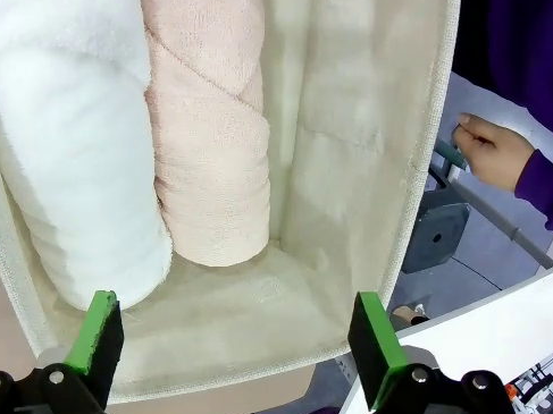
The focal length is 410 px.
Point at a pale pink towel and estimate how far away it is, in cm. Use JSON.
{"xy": [203, 115], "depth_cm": 21.0}
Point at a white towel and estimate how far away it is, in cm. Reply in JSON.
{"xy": [74, 171], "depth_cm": 18.1}
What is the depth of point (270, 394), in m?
0.523
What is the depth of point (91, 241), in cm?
21.5
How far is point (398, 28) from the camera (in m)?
0.214
